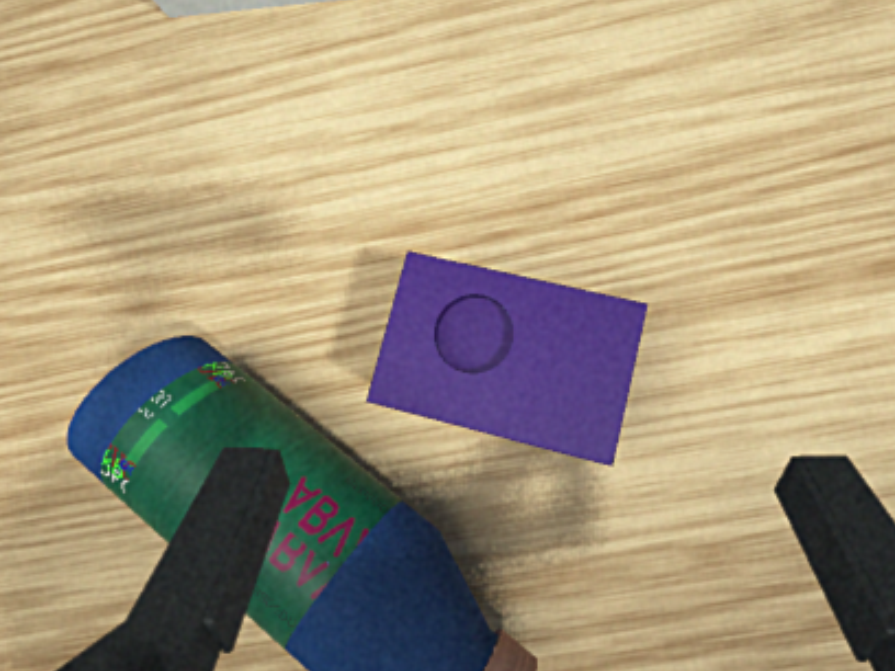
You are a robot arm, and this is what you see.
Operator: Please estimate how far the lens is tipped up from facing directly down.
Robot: Approximately 12 degrees.
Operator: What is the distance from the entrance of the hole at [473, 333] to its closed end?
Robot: Approximately 0.5 cm.
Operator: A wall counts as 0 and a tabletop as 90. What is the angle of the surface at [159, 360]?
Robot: Approximately 44 degrees.
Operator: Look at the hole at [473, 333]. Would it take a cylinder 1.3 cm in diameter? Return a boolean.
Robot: True
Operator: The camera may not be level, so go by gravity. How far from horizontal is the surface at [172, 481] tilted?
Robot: Approximately 4 degrees.
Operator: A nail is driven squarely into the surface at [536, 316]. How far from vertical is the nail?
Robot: Approximately 0 degrees.
